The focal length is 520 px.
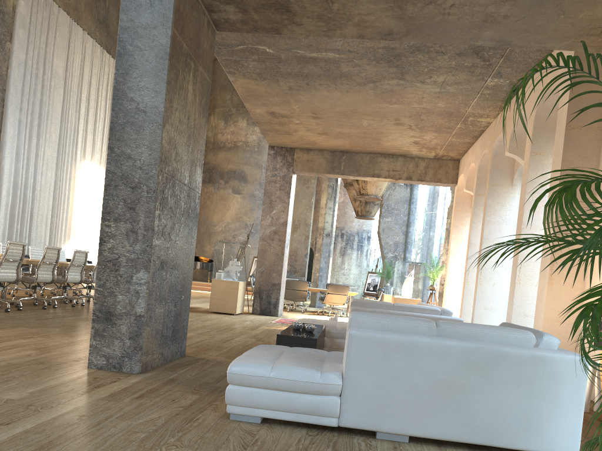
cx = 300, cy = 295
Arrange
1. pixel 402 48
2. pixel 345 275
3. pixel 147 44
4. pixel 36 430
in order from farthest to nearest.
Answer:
pixel 345 275
pixel 402 48
pixel 147 44
pixel 36 430

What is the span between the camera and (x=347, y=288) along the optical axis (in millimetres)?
13858

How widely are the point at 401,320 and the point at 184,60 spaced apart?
2.96m

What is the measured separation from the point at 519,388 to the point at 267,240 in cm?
925

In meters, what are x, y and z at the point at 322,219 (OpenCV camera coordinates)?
(0.74, -2.59, 17.75)

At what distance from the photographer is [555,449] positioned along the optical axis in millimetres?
2900

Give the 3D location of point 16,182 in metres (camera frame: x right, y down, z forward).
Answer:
(-8.31, -3.28, 15.07)

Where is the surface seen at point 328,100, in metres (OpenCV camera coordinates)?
(0.46, -3.18, 8.44)

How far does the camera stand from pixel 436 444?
3.01 meters

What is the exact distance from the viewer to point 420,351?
2.96 m

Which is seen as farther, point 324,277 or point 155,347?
point 324,277

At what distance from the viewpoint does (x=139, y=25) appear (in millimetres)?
4076

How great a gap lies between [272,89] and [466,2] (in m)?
4.47

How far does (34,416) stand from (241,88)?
268 inches

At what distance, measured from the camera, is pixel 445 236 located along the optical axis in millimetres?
15732

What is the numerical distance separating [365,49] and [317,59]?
74cm

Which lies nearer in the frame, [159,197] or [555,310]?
[159,197]

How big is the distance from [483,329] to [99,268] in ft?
9.64

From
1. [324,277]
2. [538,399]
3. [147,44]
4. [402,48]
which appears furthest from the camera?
[324,277]

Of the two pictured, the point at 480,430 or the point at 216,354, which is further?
the point at 216,354

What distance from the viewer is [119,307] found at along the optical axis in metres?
4.13

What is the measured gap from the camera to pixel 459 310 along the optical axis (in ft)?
37.5

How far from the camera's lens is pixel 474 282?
9498 mm
